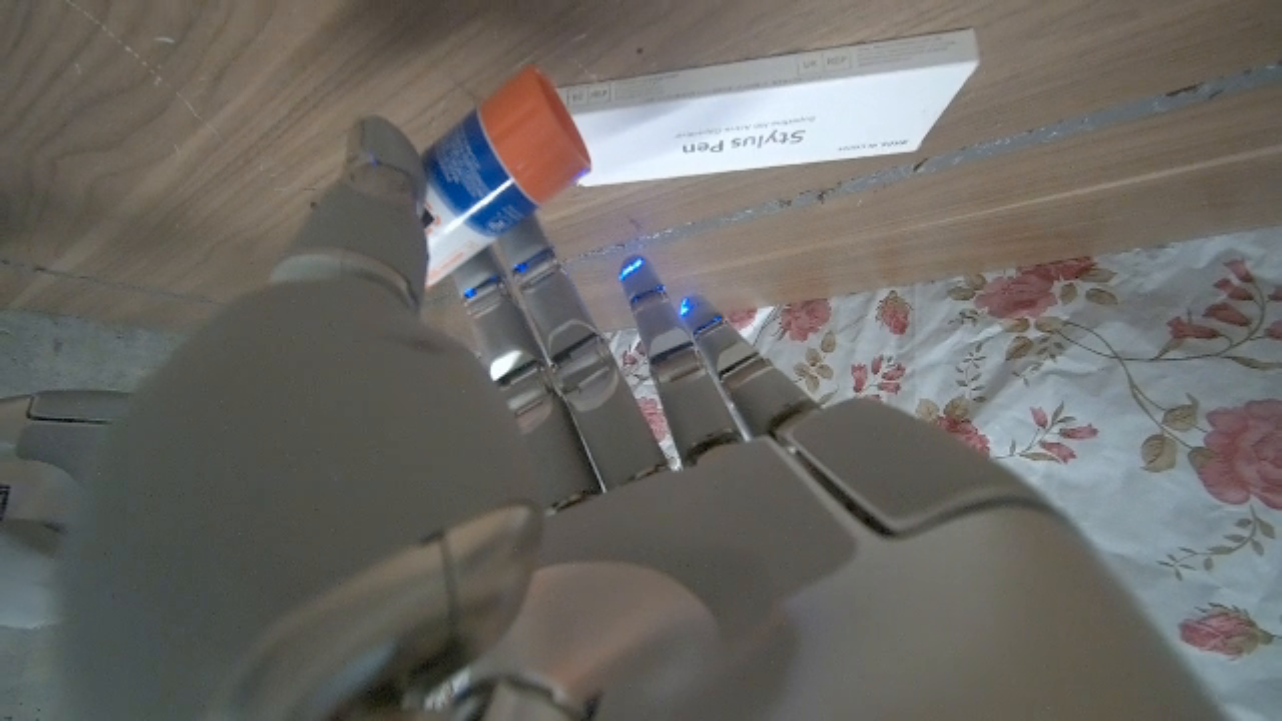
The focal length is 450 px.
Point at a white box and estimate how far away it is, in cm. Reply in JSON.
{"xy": [838, 103], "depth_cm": 20.6}
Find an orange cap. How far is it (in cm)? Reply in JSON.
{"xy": [535, 141], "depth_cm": 10.5}
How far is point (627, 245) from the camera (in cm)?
39.1
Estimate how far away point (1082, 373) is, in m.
0.406
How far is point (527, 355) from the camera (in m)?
0.125
